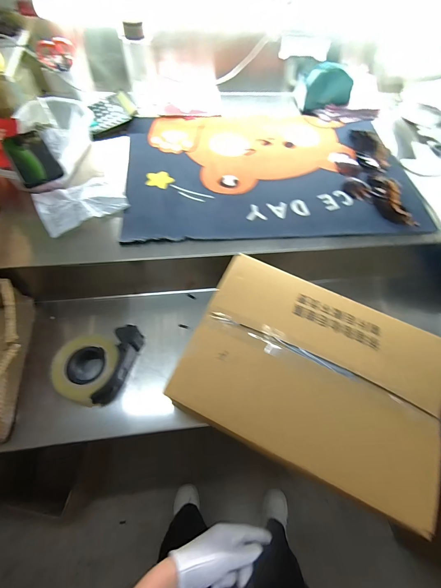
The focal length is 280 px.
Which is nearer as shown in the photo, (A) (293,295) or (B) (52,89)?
(A) (293,295)

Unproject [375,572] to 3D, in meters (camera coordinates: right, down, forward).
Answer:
(0.588, 1.053, 1.059)

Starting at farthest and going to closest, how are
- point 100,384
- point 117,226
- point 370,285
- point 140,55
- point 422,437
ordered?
1. point 370,285
2. point 140,55
3. point 117,226
4. point 100,384
5. point 422,437

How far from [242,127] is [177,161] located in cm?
22.5

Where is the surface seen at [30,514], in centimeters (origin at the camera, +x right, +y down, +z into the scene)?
(-67.9, 78.6, 100.0)

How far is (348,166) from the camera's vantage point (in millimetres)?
701

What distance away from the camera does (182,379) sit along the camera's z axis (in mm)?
439

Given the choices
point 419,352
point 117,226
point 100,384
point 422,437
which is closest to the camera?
point 422,437

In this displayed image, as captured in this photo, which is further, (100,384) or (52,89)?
(52,89)

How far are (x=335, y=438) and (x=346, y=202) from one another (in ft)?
1.633

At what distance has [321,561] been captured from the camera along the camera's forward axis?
1.069m

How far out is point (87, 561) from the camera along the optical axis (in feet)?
3.288

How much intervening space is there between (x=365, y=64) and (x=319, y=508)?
1621 millimetres

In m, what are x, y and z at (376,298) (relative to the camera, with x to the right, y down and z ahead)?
(0.477, 0.013, 0.855)

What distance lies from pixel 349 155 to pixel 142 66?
57.0 centimetres

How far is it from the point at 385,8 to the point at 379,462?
3.663 feet

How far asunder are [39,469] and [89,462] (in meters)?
0.235

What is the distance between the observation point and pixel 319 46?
0.761 meters

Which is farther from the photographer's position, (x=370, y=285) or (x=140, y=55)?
(x=370, y=285)

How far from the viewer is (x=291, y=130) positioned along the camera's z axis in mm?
764

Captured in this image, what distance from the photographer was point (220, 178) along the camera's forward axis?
2.150 feet

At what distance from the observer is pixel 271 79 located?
0.894m

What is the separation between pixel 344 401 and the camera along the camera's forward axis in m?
0.435
